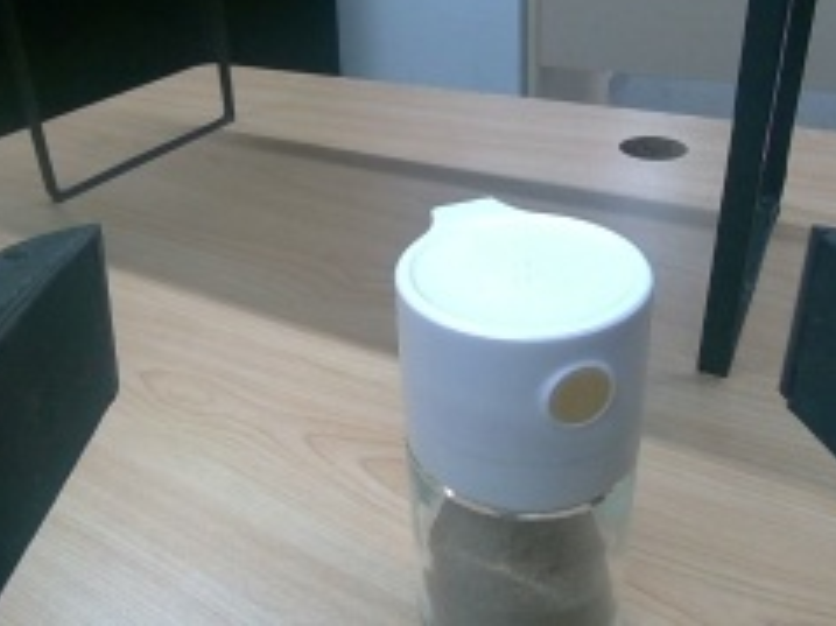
Would a ruler show the white cap near [526, 400] as wider than 0.03 metres? True or false? True
